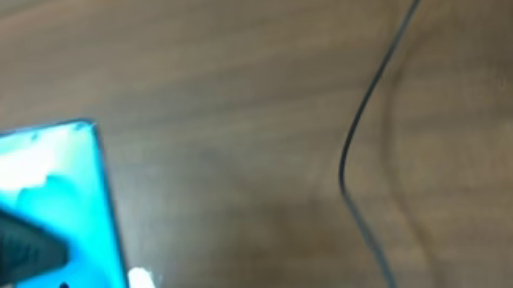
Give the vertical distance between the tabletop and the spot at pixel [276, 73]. 0mm
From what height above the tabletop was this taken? 371mm
